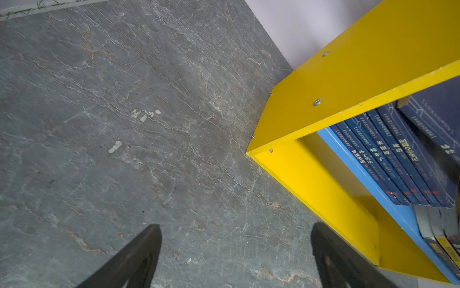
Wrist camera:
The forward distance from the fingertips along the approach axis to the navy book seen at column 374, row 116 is 10 cm.
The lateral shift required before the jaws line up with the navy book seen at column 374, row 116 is 15 cm to the right.
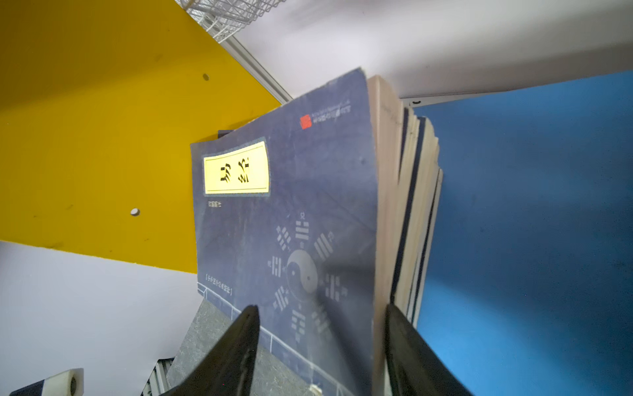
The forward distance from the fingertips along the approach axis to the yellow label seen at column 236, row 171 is 8 cm.
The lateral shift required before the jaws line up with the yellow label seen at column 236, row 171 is 6 cm to the left.
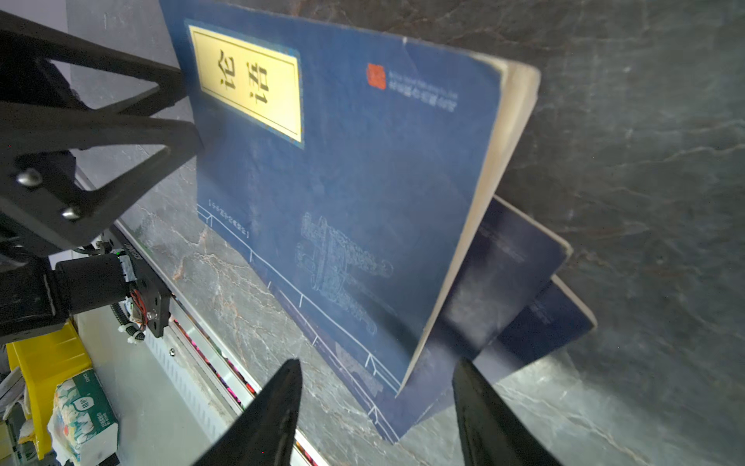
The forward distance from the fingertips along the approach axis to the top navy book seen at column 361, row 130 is 4 cm.
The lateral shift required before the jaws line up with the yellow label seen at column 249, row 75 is 6 cm to the left.
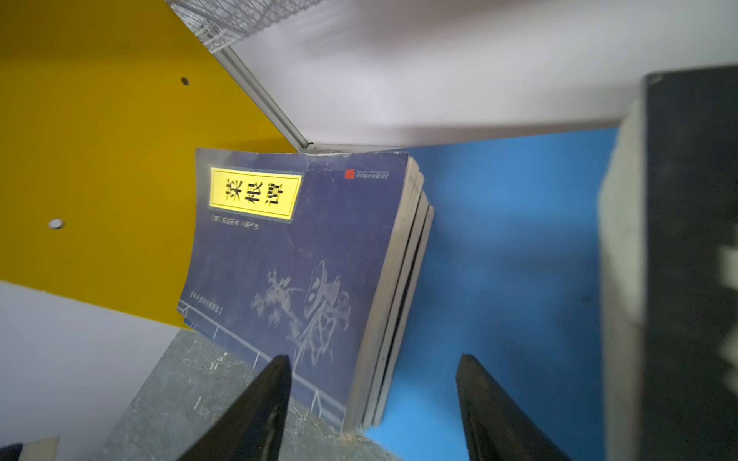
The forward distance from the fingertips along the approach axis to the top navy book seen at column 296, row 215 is 9 cm.
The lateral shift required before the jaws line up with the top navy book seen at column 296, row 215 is 5 cm to the left.
